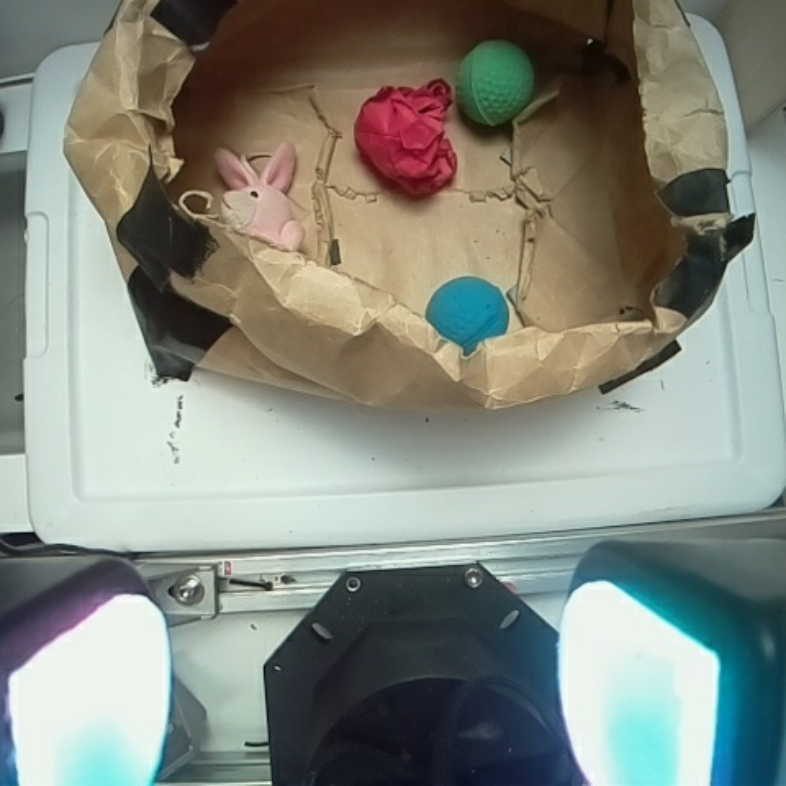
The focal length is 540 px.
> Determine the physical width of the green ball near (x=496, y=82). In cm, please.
4.3 centimeters.
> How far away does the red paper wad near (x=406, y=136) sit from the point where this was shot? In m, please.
0.261 meters.
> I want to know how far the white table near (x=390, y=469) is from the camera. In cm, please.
29.3 centimeters.
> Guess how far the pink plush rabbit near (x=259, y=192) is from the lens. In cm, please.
27.2 centimeters.
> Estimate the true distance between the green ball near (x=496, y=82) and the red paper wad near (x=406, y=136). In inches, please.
2.3 inches.
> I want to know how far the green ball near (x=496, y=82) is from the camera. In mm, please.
270 millimeters.
